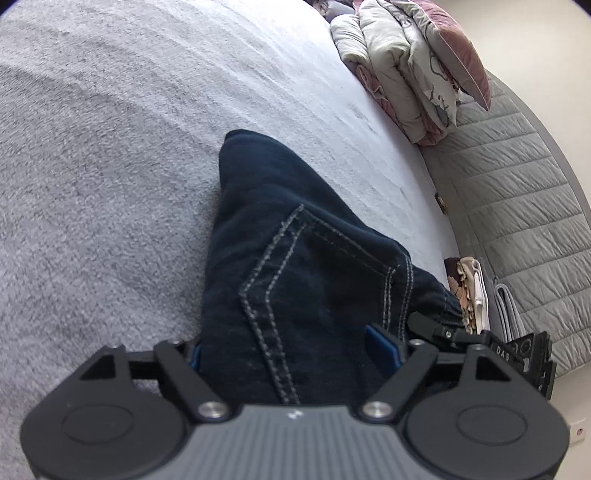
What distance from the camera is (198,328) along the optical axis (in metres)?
0.134

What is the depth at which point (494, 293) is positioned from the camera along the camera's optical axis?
0.525 metres

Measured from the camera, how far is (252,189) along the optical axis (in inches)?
5.99

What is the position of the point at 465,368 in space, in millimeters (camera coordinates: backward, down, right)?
(-71, 40, 55)

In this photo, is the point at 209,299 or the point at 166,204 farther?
the point at 166,204

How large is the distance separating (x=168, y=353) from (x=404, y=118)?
41.78 inches

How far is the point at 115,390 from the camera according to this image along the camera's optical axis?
5.8cm

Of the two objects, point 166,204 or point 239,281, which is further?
point 166,204

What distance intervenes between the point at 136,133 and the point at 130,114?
0.63 inches

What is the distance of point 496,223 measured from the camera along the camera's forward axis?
822mm

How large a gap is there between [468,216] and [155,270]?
1.044m

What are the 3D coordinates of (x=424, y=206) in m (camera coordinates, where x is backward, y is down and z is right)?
(-0.687, -0.093, 0.339)

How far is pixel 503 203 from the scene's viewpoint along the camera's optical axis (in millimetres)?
829

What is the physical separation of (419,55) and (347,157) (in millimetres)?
623

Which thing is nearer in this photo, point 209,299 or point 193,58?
point 209,299

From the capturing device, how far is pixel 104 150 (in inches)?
4.85

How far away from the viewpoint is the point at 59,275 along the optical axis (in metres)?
0.088

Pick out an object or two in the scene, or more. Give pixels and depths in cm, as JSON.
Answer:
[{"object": "grey bedspread", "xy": [90, 165], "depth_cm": 11.5}, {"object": "grey quilted headboard", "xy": [524, 192], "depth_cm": 79.3}, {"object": "pink pillow", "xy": [456, 48], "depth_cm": 60.4}]
